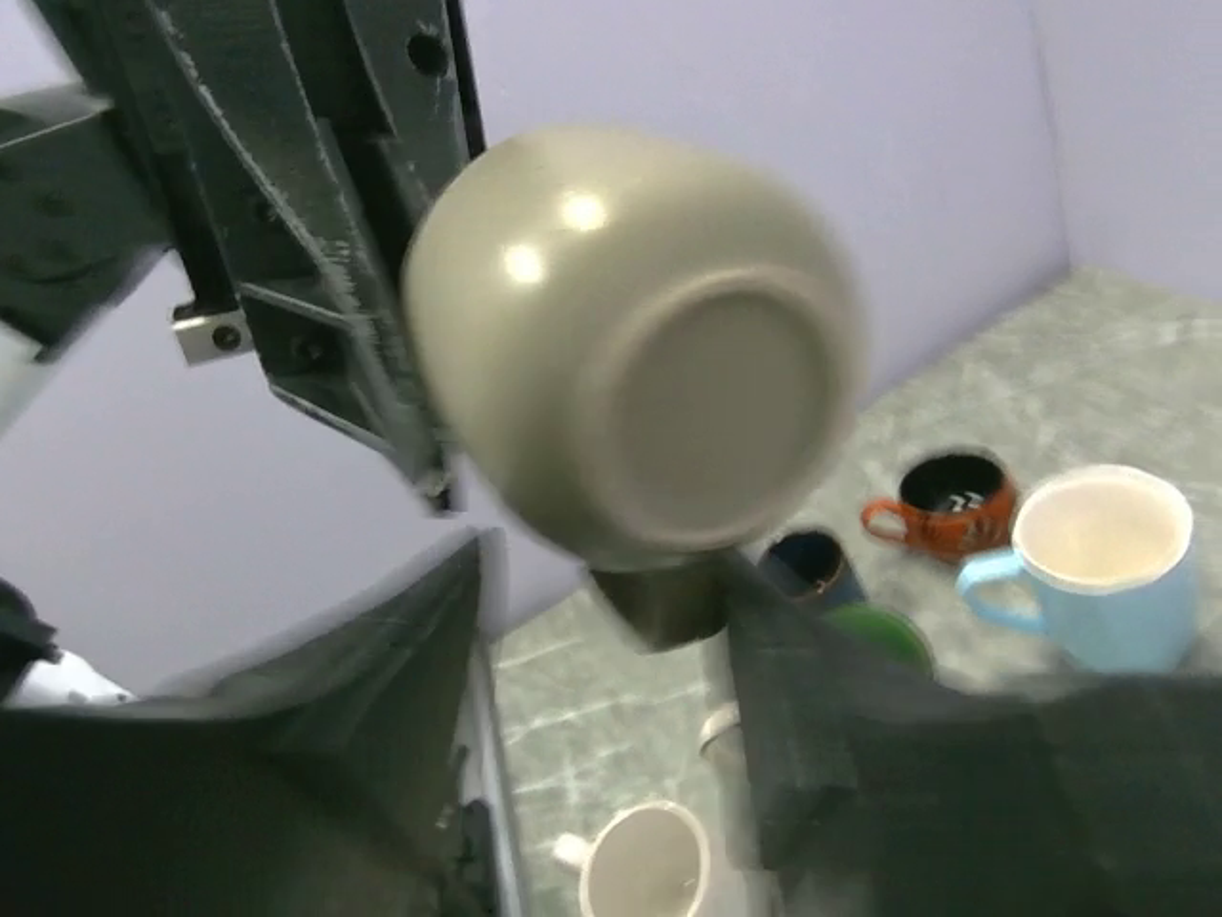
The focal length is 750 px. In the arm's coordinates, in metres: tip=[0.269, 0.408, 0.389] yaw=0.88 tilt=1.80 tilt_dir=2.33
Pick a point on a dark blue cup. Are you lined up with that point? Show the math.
Dark blue cup: at (808, 564)
Going straight down, the gripper lands at: (598, 547)
Error right in the picture ≈ -0.010 m (measured in the arm's xy plane; from this camera angle, the point appears right of the landing spot)
Error up in the picture ≈ 0.294 m (measured in the arm's xy plane; from this camera angle, the point appears below the landing spot)
Picture right, in the arm's axes = (cos(yaw), sin(yaw)) = (cos(0.88), sin(0.88)) = (0.637, 0.771)
Picture up, in the arm's axes = (-sin(yaw), cos(yaw)) = (-0.771, 0.637)
Move = error right × picture right + error up × picture up = -0.010 × (0.637, 0.771) + 0.294 × (-0.771, 0.637) = (-0.233, 0.180) m
Target = tip + move = (0.269, 0.408) + (-0.233, 0.180) = (0.036, 0.588) m
Distance to move = √((-0.233)² + 0.180²) = 0.294 m
Lined up (within 0.02 m)? 0.294 ≥ 0.02, so no
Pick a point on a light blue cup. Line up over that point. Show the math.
Light blue cup: at (1100, 553)
Going straight down, the gripper lands at: (598, 547)
Error right in the picture ≈ 0.151 m
Error up in the picture ≈ 0.197 m
Picture right, in the arm's axes = (cos(yaw), sin(yaw)) = (cos(0.88), sin(0.88)) = (0.637, 0.771)
Picture up, in the arm's axes = (-sin(yaw), cos(yaw)) = (-0.771, 0.637)
Move = error right × picture right + error up × picture up = 0.151 × (0.637, 0.771) + 0.197 × (-0.771, 0.637) = (-0.056, 0.242) m
Target = tip + move = (0.269, 0.408) + (-0.056, 0.242) = (0.213, 0.650) m
Distance to move = √((-0.056)² + 0.242²) = 0.248 m
Lined up already (within 0.02 m)? 0.248 ≥ 0.02, so no
